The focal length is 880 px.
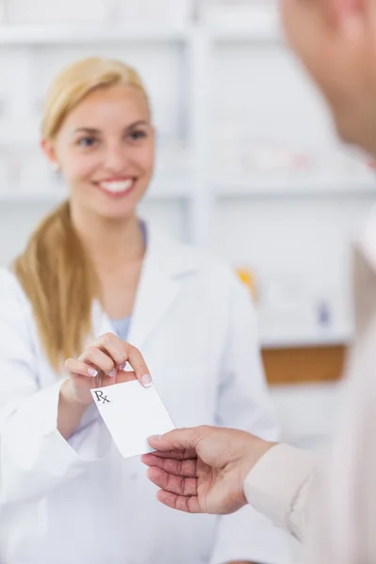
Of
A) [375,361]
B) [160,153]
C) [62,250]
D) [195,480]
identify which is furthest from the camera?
[160,153]

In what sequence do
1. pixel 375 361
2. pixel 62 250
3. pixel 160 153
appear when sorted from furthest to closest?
pixel 160 153
pixel 62 250
pixel 375 361

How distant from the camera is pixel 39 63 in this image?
2377mm

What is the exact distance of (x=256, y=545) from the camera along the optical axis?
109 centimetres

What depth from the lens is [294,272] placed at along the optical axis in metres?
2.71

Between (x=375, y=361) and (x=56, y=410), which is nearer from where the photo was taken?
(x=375, y=361)

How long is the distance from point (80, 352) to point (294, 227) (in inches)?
68.3

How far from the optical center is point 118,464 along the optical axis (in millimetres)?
1040

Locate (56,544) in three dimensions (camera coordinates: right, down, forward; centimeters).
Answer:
(-15, 31, 103)

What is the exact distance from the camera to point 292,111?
2641 mm

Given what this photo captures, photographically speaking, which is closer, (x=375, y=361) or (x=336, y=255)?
(x=375, y=361)

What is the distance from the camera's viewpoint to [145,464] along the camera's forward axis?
3.28 feet

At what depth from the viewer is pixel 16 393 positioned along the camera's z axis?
1.03 metres

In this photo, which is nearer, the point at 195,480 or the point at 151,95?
the point at 195,480

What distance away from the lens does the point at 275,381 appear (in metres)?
2.54

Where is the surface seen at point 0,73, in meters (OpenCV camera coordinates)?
(-0.51, -0.56, 2.38)

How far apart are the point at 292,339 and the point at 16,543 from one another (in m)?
1.56

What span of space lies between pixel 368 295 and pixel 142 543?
0.58m

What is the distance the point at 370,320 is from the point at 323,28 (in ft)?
0.62

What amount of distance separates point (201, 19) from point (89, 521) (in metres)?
1.77

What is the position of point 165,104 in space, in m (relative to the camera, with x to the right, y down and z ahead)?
(-0.06, -0.50, 2.48)

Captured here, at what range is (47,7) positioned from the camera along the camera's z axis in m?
2.34

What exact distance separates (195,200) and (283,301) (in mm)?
406
